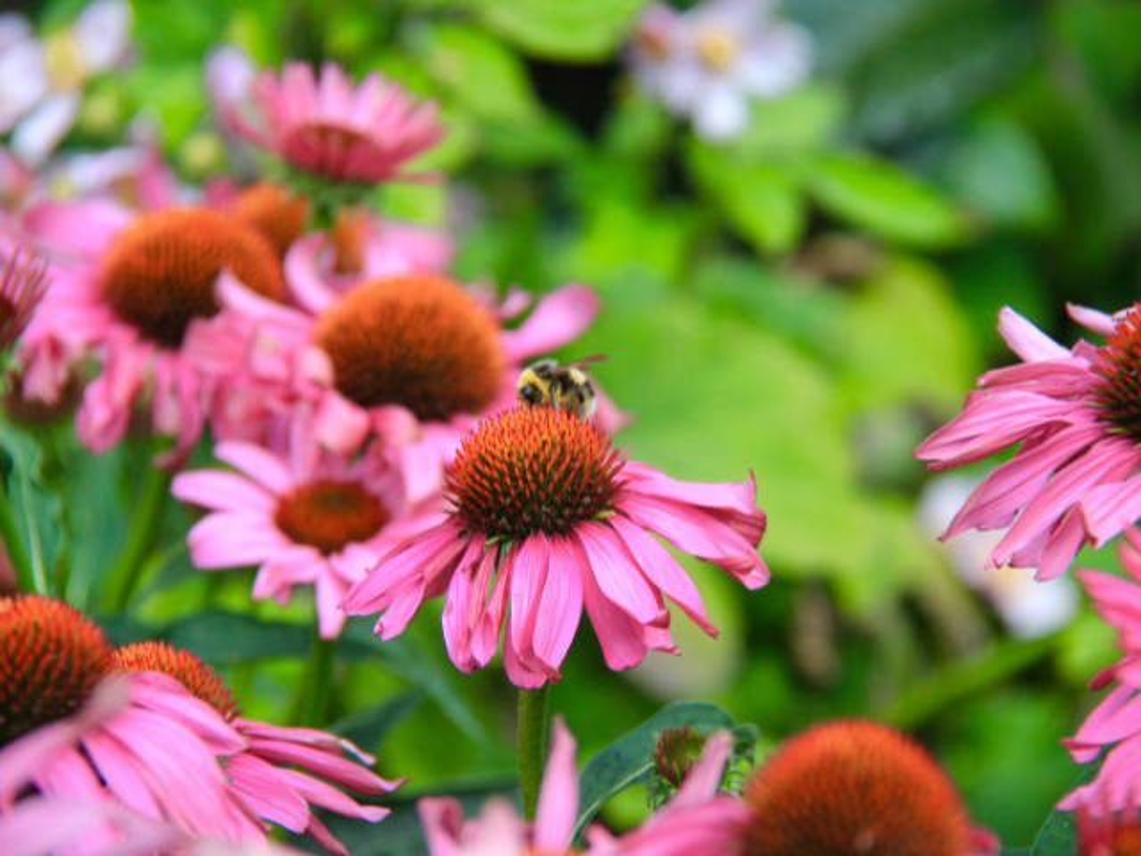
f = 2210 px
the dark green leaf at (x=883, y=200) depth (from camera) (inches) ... 32.2
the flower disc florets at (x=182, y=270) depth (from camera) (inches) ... 16.9
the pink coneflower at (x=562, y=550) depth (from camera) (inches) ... 14.0
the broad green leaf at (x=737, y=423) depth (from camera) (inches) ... 25.7
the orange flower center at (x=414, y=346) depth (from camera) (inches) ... 16.3
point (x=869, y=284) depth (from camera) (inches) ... 35.0
